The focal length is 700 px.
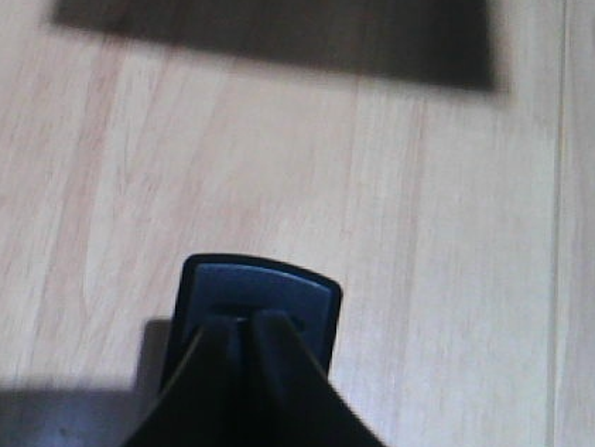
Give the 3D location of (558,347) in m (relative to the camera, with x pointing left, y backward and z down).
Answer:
(-0.083, -0.234, 0.039)

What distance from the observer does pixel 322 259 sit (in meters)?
0.231

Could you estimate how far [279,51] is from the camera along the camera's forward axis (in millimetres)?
255

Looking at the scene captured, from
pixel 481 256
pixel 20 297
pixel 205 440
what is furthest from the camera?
pixel 481 256

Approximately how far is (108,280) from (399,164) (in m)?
0.107

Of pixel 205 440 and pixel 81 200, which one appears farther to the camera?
pixel 81 200

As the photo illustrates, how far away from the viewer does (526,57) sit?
0.271 m

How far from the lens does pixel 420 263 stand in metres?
0.236

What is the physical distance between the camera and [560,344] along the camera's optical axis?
23.5cm

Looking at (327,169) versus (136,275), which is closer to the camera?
(136,275)

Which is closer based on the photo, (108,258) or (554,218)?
(108,258)

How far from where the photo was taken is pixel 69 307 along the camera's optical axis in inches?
8.43

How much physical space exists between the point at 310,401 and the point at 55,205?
0.525ft

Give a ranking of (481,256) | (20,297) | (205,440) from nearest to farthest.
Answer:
(205,440) < (20,297) < (481,256)

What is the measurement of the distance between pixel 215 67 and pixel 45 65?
0.060m

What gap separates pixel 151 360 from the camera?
8.37 inches

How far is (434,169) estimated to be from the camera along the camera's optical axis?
9.80 inches

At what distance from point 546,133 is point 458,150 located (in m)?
0.034

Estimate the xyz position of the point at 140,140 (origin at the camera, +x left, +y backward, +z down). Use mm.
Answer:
(54, -235, -28)

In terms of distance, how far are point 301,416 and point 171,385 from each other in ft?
0.059

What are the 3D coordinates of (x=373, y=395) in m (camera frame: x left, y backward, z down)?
(-0.023, -0.220, 0.053)

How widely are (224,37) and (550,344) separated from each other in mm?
153

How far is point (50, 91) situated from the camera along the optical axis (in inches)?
9.31
